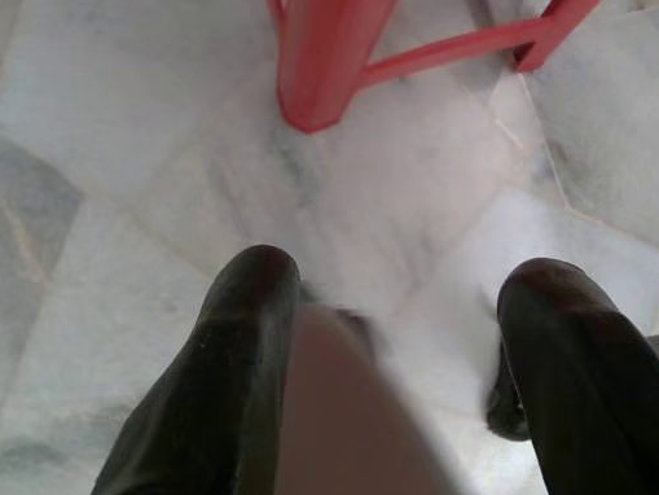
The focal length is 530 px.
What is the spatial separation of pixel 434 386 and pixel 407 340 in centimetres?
6.8

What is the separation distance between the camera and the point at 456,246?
2.106 ft

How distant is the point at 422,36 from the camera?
25.06 inches

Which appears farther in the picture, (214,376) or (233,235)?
(233,235)

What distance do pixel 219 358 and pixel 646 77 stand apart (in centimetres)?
77.5

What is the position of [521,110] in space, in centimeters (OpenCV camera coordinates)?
(23.9, -17.0, 65.0)

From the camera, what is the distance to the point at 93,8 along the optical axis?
60.7cm

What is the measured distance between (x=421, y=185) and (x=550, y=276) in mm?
558

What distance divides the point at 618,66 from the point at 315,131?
0.40 m

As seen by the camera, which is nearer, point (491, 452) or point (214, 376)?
point (214, 376)

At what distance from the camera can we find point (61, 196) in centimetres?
60.4

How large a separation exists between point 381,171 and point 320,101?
14.1cm

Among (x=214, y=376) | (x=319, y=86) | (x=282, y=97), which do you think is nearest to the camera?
(x=214, y=376)

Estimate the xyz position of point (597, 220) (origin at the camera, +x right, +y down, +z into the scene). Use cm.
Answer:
(34.5, -3.4, 66.2)

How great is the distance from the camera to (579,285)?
0.09 metres

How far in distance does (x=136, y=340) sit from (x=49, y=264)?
125 millimetres

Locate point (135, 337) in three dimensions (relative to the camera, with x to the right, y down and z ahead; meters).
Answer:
(-0.220, 0.103, 0.611)

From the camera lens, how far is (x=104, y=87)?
1.991ft

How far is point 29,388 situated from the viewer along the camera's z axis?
603 mm

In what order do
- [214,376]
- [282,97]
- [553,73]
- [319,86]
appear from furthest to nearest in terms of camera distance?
[553,73]
[282,97]
[319,86]
[214,376]

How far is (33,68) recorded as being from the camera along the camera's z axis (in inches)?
23.71

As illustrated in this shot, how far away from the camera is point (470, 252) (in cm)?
64.4
